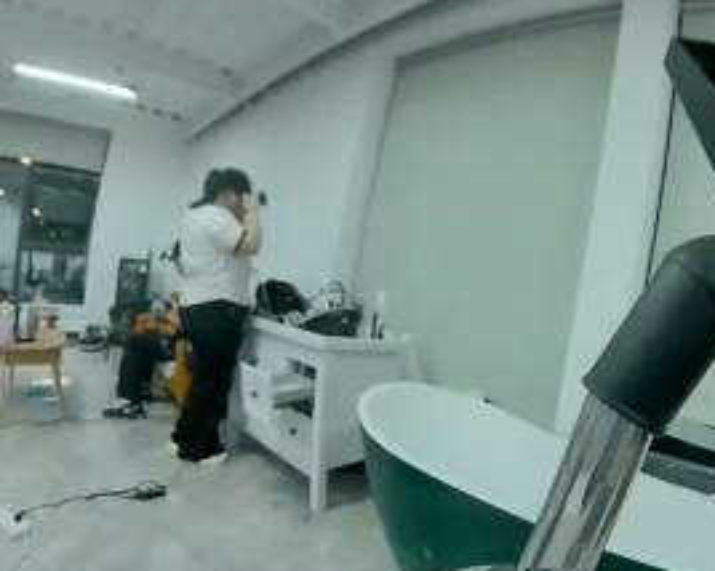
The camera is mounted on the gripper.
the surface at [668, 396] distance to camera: 10.2 cm
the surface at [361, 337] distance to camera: 192.6 cm
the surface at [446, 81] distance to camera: 228.3 cm
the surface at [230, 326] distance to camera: 210.8 cm
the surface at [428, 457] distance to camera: 126.4 cm
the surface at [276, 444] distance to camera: 193.1 cm
